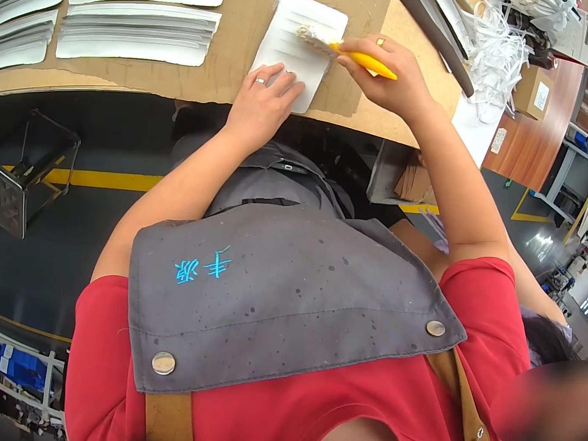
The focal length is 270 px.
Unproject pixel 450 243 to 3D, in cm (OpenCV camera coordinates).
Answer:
(20.0, 3.2, 29.7)

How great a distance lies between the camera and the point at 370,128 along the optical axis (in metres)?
0.419

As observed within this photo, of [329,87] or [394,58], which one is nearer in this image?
[394,58]

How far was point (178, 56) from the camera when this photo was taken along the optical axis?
28.8 centimetres

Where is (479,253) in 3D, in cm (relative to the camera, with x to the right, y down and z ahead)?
(21.6, 4.2, 25.4)

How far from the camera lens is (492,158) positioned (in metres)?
0.548

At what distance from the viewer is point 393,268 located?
0.193 meters

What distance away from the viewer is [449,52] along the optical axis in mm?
353

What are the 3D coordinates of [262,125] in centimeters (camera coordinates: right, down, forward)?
(-4.1, -12.2, 32.5)

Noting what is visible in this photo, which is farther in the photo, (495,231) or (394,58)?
(495,231)

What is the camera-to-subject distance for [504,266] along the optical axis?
0.210 m

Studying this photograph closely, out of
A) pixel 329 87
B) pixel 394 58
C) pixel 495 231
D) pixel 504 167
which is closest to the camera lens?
pixel 394 58

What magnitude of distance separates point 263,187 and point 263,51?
0.639 ft

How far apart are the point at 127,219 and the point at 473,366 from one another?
1.139 feet

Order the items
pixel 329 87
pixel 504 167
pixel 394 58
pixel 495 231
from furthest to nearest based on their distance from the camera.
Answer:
pixel 504 167, pixel 329 87, pixel 495 231, pixel 394 58

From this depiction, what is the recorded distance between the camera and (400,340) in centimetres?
13.9

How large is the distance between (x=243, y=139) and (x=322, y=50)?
176 millimetres

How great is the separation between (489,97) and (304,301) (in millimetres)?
593

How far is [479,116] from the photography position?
0.449 m

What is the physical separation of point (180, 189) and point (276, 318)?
0.204m

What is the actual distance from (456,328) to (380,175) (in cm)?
62.4

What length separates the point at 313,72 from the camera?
1.147ft
